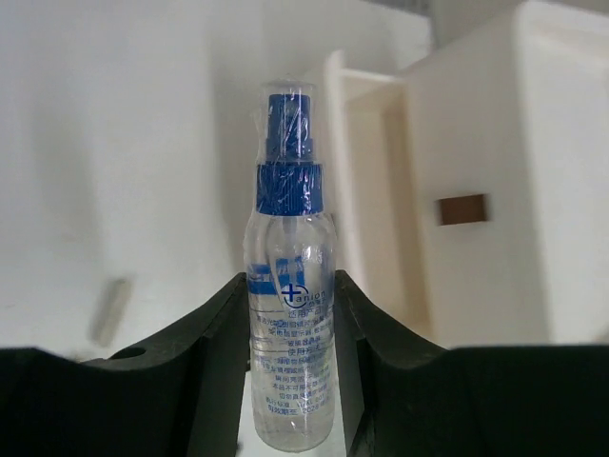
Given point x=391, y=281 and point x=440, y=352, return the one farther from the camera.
For point x=391, y=281 versus point x=440, y=352, the deeper object is point x=391, y=281.
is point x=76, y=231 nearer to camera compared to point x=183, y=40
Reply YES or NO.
YES
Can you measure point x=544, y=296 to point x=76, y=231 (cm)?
Measured in 3D, the distance from point x=544, y=296 to point x=76, y=231 is 36.0 centimetres.
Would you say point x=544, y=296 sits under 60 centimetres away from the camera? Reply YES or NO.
YES
